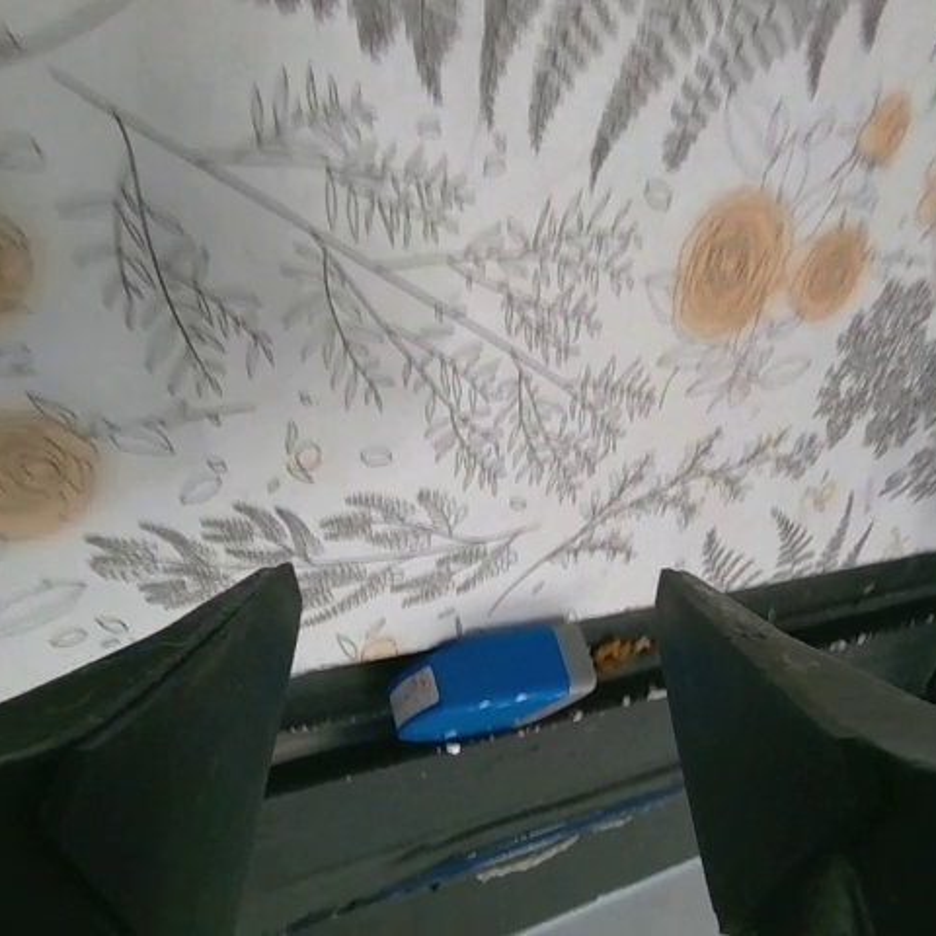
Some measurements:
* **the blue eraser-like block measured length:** 6.0cm
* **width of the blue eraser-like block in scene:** 3.0cm
